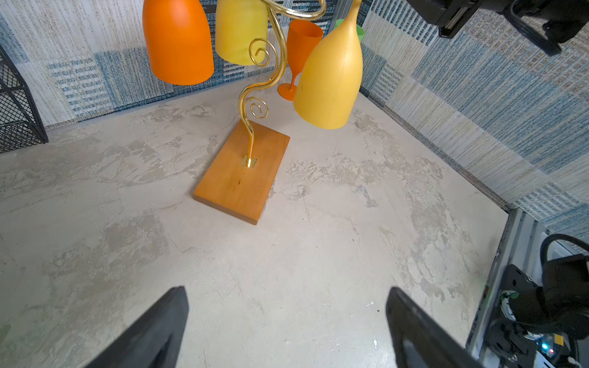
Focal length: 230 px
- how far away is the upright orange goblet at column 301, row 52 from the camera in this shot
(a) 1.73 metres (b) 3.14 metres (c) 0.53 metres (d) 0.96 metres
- (c)
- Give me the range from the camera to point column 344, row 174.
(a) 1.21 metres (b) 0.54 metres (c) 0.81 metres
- (b)
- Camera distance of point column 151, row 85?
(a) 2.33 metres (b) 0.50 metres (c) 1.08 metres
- (b)
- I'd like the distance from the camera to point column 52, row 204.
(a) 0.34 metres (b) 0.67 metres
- (a)
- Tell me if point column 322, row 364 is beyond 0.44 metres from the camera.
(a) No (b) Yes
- (a)
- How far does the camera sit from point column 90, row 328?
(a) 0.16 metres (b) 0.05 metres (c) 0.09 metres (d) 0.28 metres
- (d)
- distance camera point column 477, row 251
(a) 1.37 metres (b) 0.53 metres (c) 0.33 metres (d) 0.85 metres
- (b)
